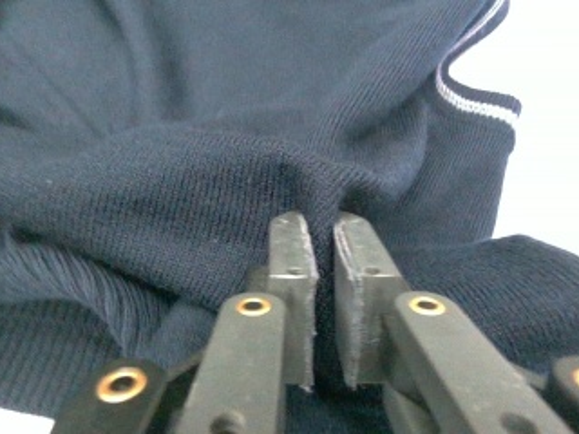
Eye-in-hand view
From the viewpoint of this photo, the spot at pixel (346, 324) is 3.5 inches away.
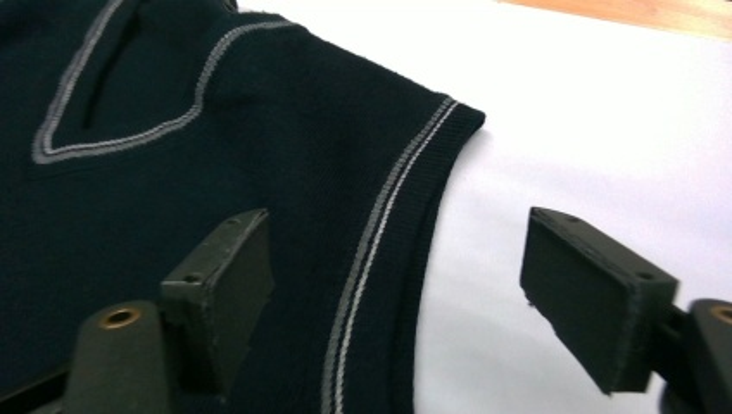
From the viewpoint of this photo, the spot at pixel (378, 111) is 7.5 inches away.
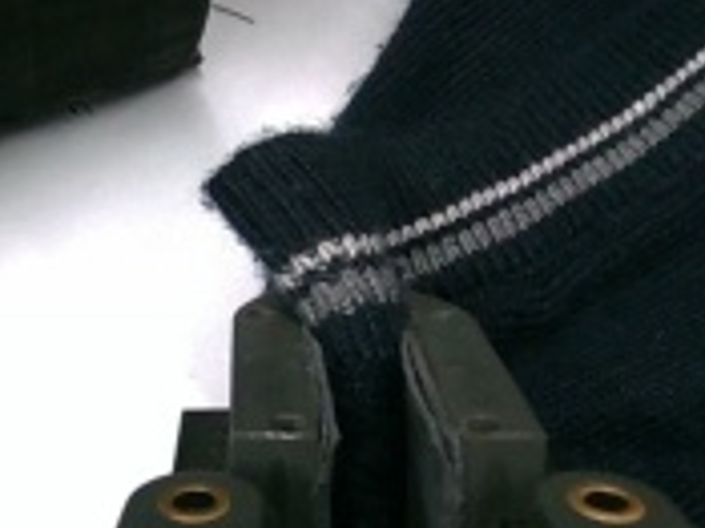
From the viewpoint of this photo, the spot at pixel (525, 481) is 3.0 inches away.
